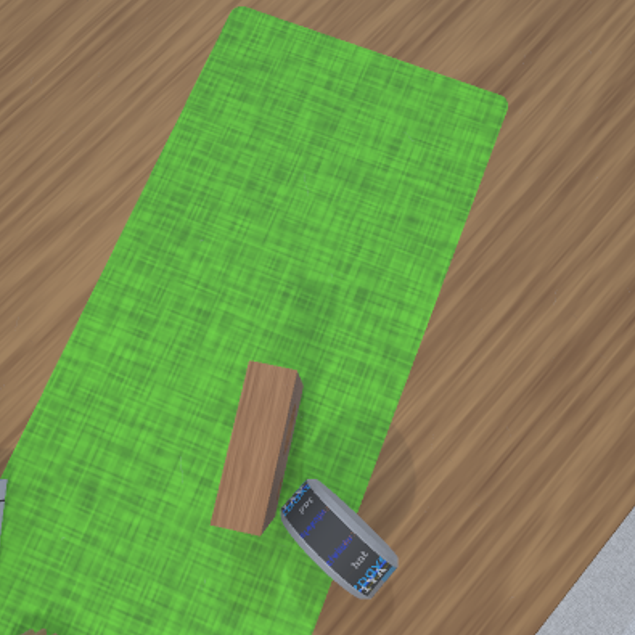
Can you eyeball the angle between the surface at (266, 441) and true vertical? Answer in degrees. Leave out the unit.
90
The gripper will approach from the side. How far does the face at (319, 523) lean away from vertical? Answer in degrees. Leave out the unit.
63
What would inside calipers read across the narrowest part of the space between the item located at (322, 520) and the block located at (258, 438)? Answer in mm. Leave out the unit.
6
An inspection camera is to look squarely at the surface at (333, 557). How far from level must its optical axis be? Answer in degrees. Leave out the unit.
89
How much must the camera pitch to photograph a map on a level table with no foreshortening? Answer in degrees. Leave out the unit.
13
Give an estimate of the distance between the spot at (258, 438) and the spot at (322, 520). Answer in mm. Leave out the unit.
66
